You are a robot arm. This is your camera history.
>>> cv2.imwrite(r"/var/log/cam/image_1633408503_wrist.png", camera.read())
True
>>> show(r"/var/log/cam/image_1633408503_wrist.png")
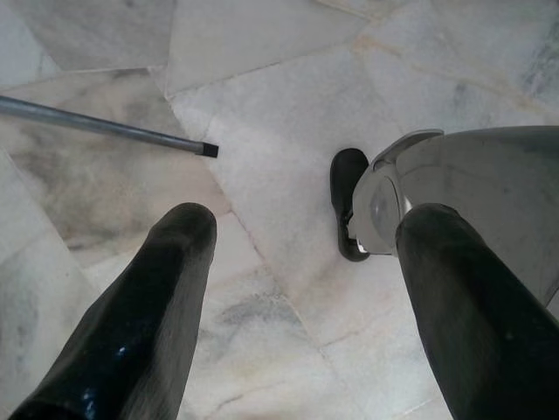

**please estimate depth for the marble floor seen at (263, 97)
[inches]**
22.8 inches

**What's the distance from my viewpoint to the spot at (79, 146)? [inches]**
23.5 inches

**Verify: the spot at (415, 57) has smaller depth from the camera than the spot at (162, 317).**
no

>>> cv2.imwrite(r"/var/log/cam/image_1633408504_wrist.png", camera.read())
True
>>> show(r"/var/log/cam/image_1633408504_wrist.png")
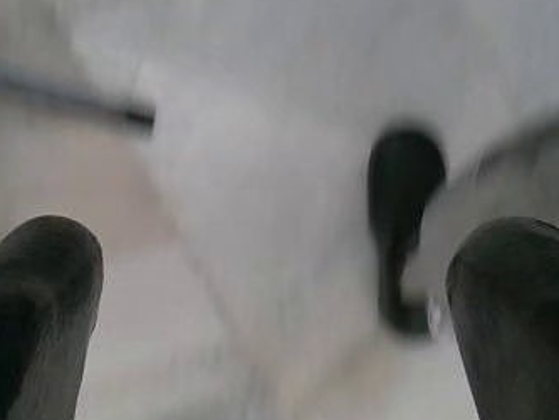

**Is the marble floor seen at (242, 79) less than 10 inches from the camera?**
no

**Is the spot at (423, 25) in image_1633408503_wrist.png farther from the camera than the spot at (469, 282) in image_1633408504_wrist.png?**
yes

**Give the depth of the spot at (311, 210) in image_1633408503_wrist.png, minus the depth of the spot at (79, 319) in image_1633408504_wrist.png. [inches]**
19.9 inches

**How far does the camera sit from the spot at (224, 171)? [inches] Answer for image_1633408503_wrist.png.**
23.4 inches

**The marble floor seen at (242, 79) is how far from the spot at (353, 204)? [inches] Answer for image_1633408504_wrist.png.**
5.7 inches

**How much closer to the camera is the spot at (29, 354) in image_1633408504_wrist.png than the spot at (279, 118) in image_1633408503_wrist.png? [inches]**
20.4 inches

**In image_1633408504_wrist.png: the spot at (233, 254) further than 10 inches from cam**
yes

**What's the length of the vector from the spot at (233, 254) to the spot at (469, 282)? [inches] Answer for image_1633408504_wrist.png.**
20.0 inches

